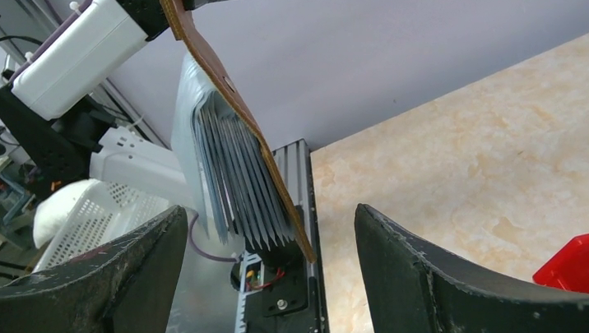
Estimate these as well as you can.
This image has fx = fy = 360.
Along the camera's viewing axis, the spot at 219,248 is 26.0 in out.
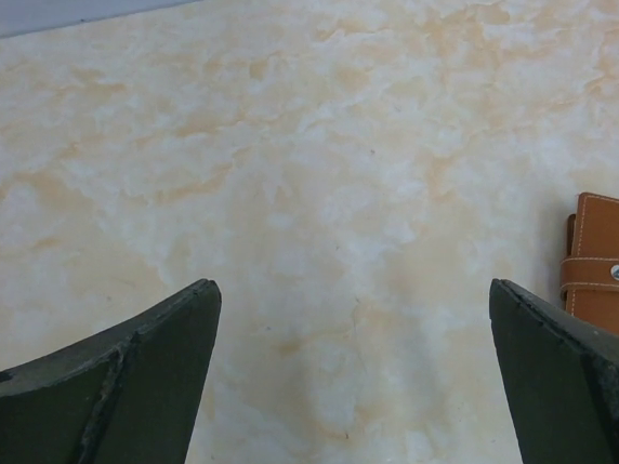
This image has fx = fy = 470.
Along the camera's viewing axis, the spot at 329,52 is 14.9 in out.
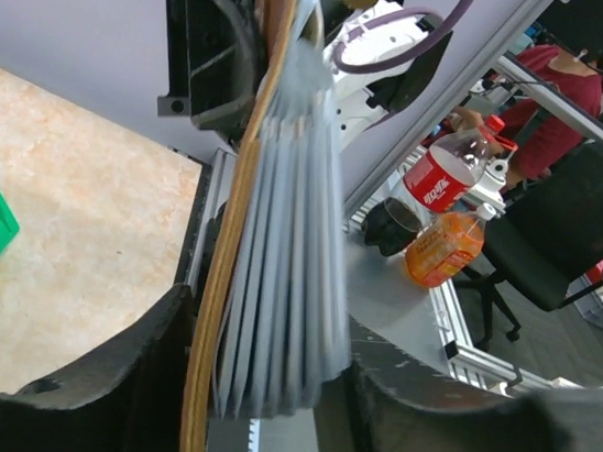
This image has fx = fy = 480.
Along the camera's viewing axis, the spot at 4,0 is 28.1 in out.
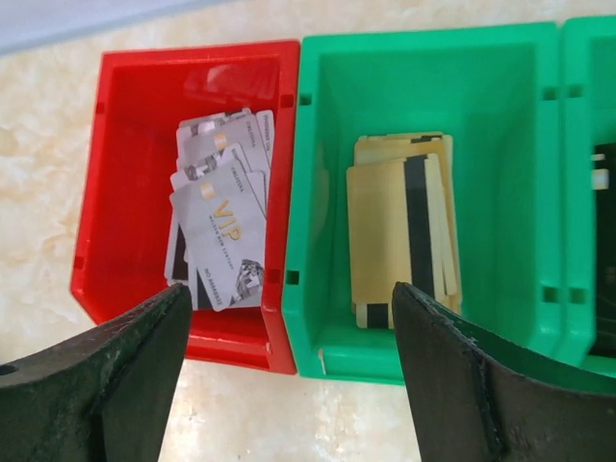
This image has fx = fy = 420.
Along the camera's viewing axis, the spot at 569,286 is 6.7 in out.
